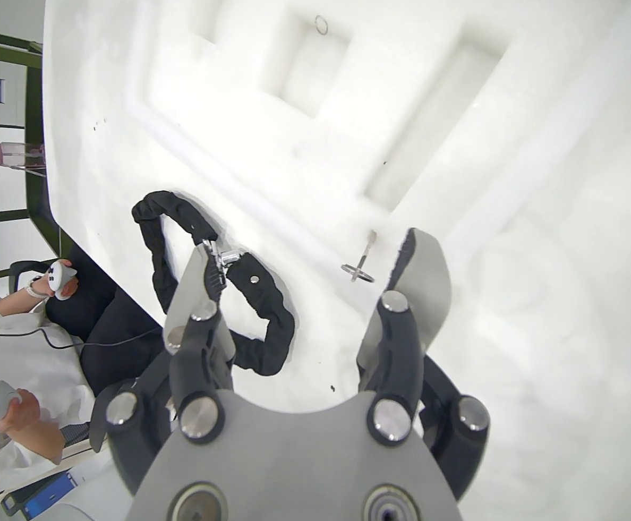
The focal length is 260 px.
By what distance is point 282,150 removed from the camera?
0.165 metres

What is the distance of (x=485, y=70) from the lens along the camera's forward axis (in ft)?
0.371

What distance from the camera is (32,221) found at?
0.920 m

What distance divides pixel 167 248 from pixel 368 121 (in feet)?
0.931

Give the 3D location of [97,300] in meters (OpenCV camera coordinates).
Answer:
(-0.569, 0.108, 0.625)

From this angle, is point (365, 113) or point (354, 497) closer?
point (354, 497)

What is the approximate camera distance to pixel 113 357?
58.6cm

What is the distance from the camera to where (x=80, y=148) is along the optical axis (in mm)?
342

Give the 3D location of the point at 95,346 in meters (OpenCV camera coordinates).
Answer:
(-0.551, 0.217, 0.599)

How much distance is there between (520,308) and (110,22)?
48.8 centimetres

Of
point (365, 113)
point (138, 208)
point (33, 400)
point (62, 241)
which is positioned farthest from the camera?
point (62, 241)

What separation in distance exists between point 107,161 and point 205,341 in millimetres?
380

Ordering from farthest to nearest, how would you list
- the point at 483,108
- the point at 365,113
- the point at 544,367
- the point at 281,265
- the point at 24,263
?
the point at 24,263 > the point at 281,265 > the point at 544,367 > the point at 365,113 > the point at 483,108

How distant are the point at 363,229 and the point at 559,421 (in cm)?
19.6

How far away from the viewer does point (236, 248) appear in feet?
0.846

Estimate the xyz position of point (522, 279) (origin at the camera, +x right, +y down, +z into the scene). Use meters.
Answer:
(0.129, 0.012, 0.157)

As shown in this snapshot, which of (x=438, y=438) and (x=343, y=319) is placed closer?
(x=438, y=438)

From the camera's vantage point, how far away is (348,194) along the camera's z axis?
0.156 m

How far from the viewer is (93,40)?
0.866 feet

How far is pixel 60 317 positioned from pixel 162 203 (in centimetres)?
69.2

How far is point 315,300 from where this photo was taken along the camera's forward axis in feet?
0.776

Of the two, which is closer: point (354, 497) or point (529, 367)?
point (354, 497)

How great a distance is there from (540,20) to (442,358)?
208 mm
